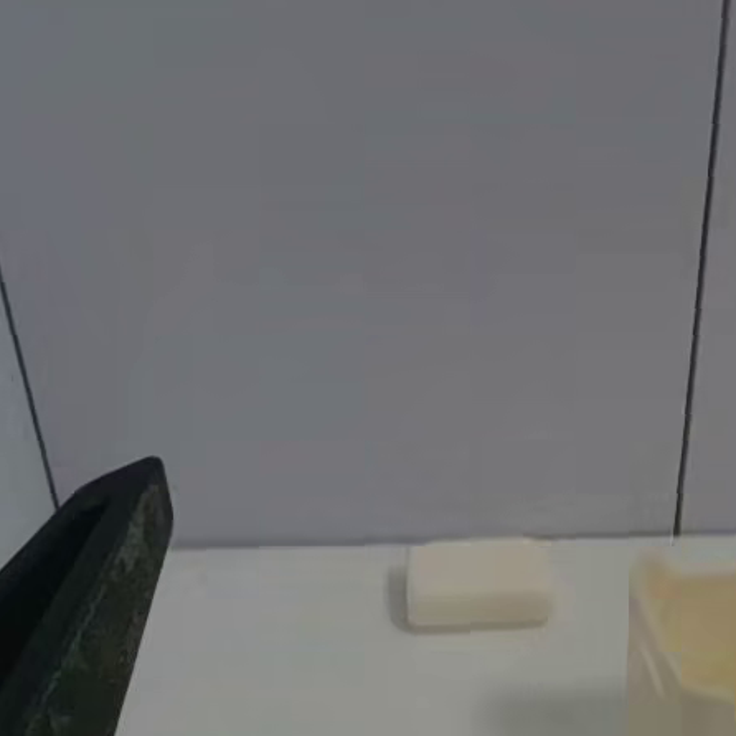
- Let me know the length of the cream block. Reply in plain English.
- I make the cream block about 8.8 cm.
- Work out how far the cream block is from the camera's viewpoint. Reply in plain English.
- The cream block sits about 61.3 cm away.
